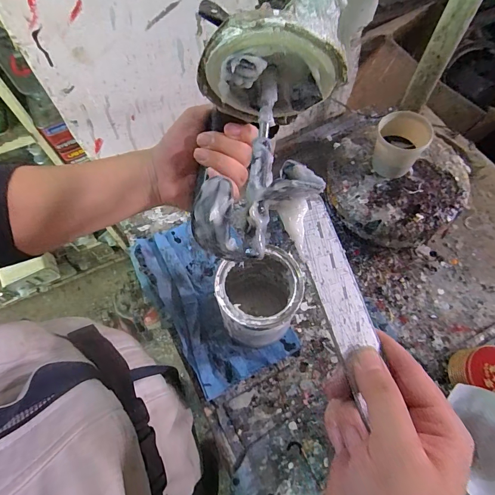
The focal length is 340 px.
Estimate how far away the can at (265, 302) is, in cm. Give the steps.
Edges: (267, 244), (267, 345)
Real span ≈ 14.4 cm
Apparent span = 345 − 244 = 101 px
Distance = focal length × real span / apparent span = 340 × 14.4 / 101 = 48.5 cm
